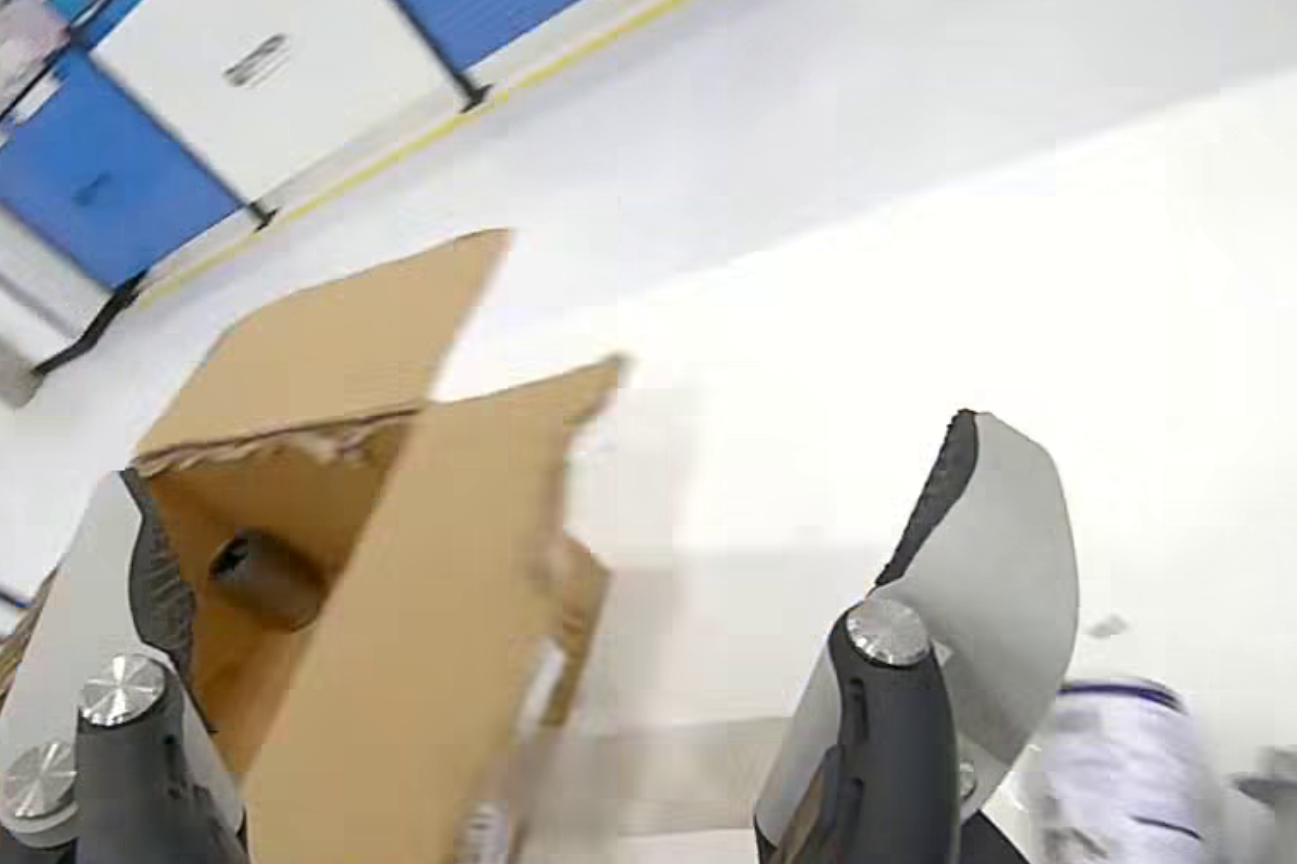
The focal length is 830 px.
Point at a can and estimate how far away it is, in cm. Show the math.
Location: (1123, 791)
Edge pixels: (1035, 842), (1215, 844)
Apparent span = sqrt((1215 - 1035)^2 + (844 - 842)^2) = 180 px
True span ≈ 4.9 cm
Distance from the camera = focal length * true span / apparent span = 830 * 4.9 / 180 = 22.6 cm
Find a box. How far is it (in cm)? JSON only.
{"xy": [379, 734], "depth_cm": 27.6}
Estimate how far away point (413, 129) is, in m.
3.527
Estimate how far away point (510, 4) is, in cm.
299.7
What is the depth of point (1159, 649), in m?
0.291
